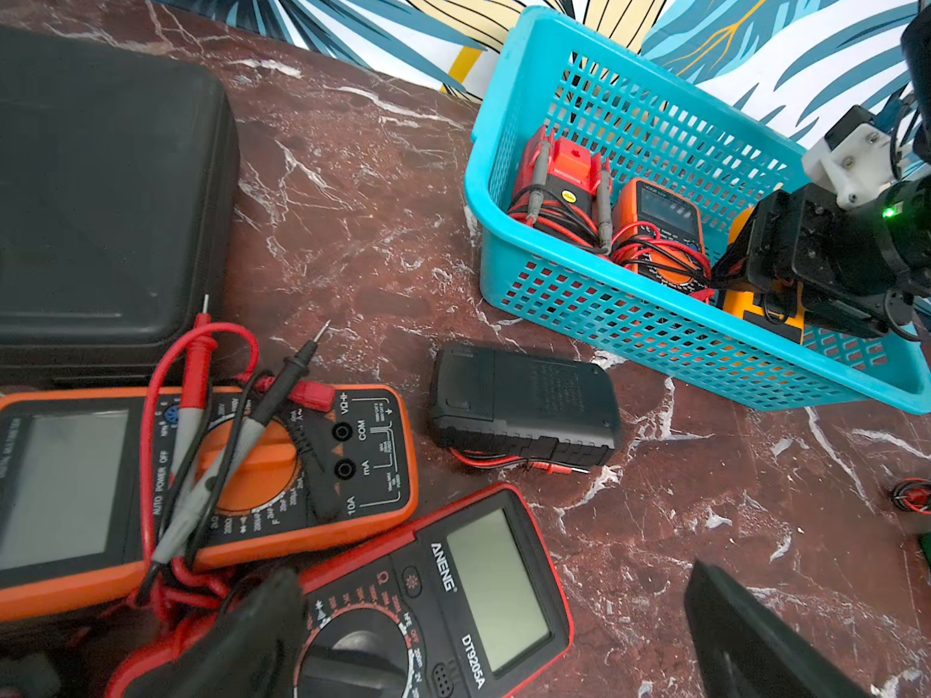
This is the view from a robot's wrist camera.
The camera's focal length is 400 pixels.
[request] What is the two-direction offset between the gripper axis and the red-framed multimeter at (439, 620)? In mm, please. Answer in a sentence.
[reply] Aligning the claw with the red-framed multimeter at (439, 620) in gripper coordinates takes 27 millimeters left and 101 millimeters down.
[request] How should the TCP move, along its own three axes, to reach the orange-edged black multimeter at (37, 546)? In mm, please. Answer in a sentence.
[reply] The fingertips will meet the orange-edged black multimeter at (37, 546) after a gripper-frame move of 168 millimeters left, 36 millimeters down and 40 millimeters forward.
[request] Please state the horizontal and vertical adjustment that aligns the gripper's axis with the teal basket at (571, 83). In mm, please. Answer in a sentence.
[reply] The move is 69 millimeters right and 132 millimeters up.
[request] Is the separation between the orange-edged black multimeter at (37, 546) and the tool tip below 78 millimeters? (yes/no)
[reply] no
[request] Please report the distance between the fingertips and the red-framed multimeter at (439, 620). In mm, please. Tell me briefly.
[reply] About 117 millimeters.
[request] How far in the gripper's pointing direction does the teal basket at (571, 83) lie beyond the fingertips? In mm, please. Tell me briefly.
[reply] 375 millimeters or so.
